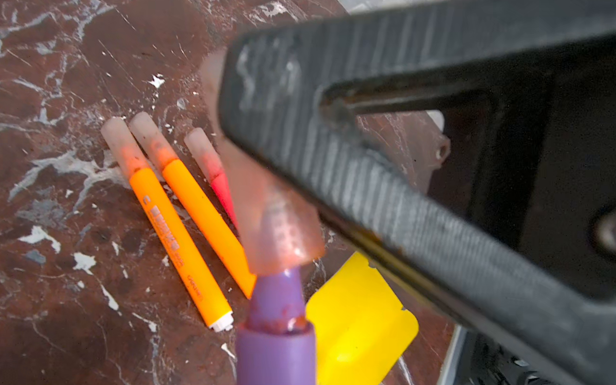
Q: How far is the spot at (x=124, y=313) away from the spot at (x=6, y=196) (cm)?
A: 7.9 cm
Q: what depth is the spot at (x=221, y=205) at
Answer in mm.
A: 219 mm
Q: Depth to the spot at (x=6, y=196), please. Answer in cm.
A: 14.6 cm
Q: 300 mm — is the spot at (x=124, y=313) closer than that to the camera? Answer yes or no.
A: Yes
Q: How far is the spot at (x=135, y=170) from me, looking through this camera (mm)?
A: 182 mm
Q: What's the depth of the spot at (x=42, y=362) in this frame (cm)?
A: 12.3 cm
